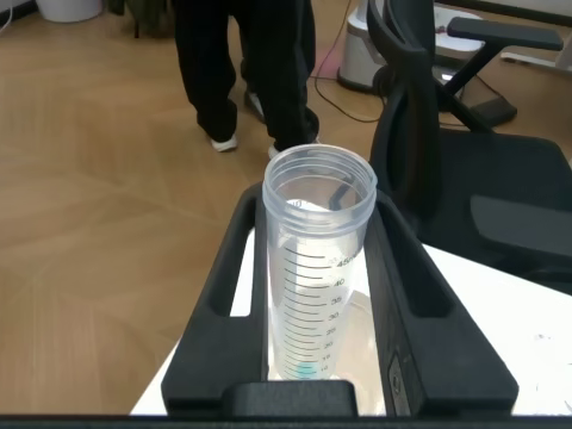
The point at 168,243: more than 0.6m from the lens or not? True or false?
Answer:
true
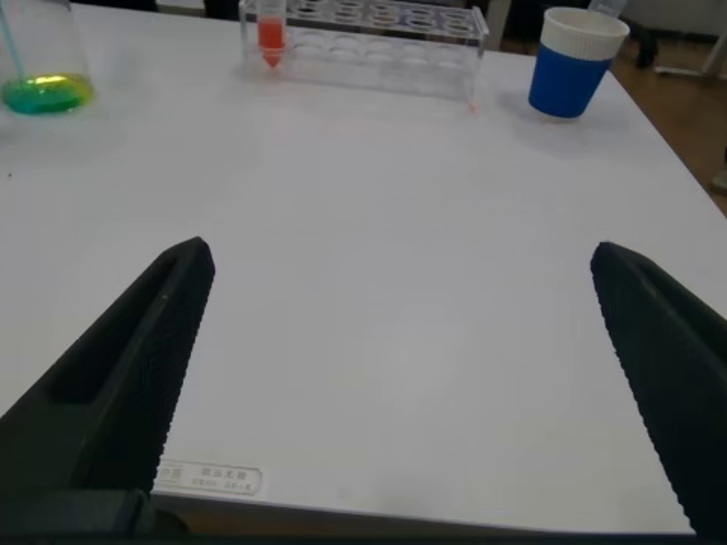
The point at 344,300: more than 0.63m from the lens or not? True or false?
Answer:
false
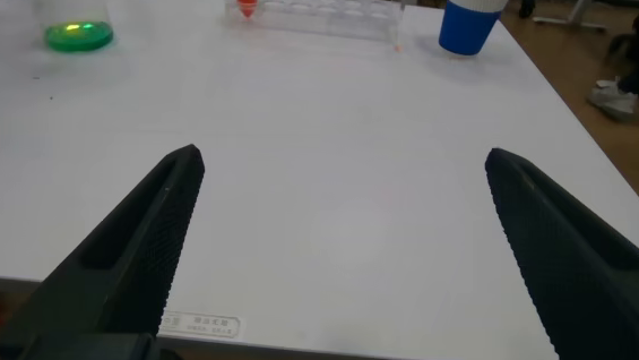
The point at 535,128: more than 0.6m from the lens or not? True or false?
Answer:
false
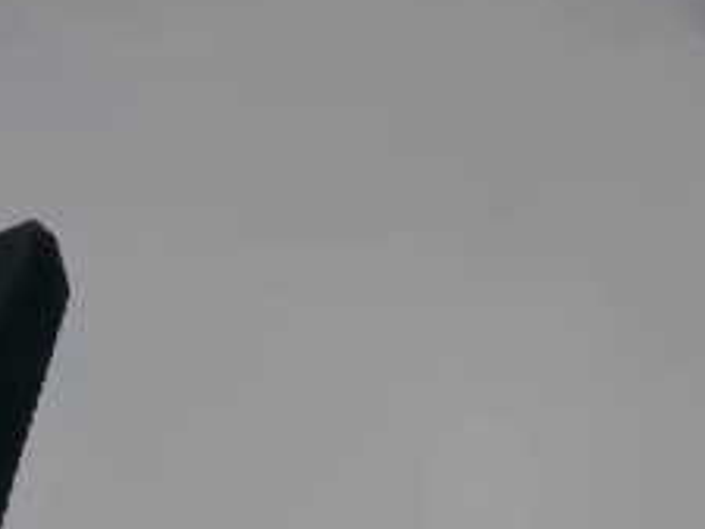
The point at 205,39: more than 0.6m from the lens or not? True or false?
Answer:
false
